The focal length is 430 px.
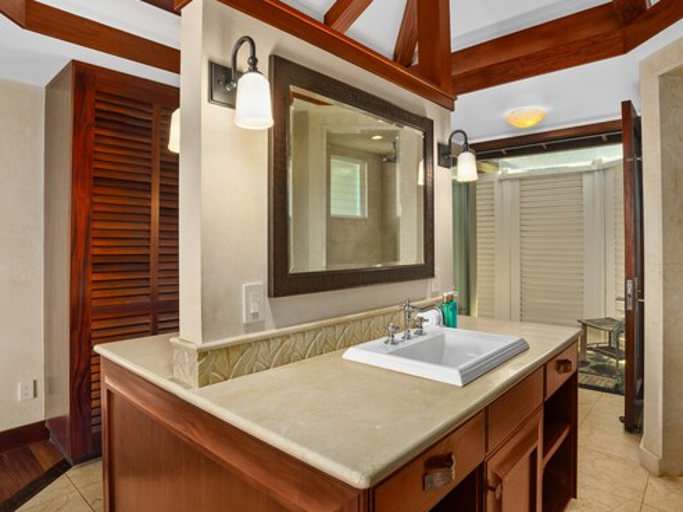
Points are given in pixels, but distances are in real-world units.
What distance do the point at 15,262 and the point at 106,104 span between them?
43.6 inches

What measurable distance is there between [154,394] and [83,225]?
1.41 meters

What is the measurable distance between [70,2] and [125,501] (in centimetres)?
216

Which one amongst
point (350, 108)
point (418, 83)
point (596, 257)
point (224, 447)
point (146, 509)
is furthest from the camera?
point (596, 257)

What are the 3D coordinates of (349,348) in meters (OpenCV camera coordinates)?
(0.03, 0.33, 1.52)

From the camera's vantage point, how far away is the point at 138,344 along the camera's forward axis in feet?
5.52

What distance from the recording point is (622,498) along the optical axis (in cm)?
212

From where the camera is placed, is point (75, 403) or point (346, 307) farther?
point (75, 403)

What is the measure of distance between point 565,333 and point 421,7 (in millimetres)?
1797

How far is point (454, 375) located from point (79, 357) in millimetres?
2108

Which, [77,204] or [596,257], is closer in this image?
[77,204]

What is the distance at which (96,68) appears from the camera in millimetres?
2375

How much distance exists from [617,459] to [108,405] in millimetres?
2682

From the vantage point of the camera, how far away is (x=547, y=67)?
2.39m

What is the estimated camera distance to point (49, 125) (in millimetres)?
2647

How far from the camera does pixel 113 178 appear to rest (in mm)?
2446

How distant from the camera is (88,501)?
6.95ft

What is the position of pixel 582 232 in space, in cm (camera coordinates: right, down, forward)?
(251, -25, 436)

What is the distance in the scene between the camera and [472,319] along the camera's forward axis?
225cm

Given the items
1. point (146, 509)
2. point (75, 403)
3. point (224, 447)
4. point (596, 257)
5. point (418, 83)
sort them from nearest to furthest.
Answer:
point (224, 447), point (146, 509), point (418, 83), point (75, 403), point (596, 257)

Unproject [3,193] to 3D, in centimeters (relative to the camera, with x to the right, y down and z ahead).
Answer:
(-199, -37, 257)

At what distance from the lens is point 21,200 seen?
2630 millimetres

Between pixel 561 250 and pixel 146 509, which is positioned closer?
pixel 146 509
